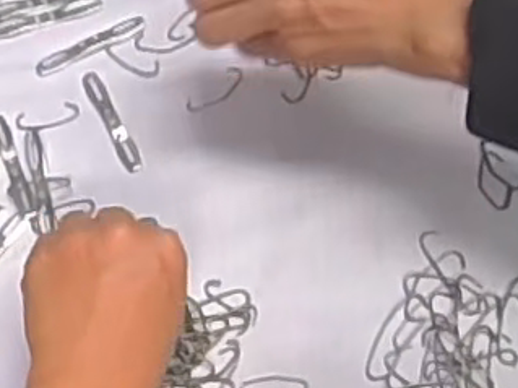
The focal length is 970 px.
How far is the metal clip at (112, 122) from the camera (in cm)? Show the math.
Edge pixels: (87, 73), (136, 170)
Real span: about 6.3 cm
Span in the image = sqrt((136 - 87)^2 + (170 - 73)^2) = 109 px
Distance = focal length * real span / span in the image = 970 * 6.3 / 109 = 56.1 cm
